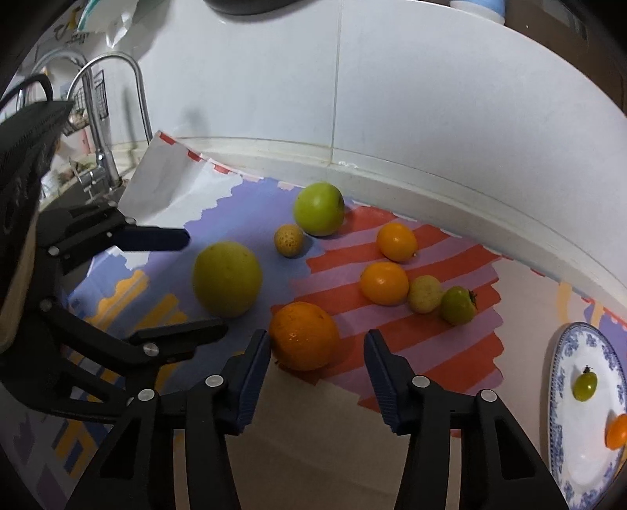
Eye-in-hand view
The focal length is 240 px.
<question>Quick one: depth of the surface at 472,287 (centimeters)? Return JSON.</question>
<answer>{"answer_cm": 18.5}</answer>
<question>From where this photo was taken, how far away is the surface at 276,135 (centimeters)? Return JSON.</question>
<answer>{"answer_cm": 25.9}</answer>
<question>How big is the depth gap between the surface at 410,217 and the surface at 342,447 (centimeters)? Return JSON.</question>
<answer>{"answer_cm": 13.1}</answer>
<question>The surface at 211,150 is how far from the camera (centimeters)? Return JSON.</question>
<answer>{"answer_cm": 30.0}</answer>
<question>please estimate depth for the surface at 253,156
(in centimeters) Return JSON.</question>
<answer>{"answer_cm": 27.6}</answer>
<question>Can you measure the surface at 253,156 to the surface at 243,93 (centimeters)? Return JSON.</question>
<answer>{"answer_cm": 8.8}</answer>
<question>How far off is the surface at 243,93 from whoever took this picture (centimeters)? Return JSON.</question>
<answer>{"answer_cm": 23.1}</answer>
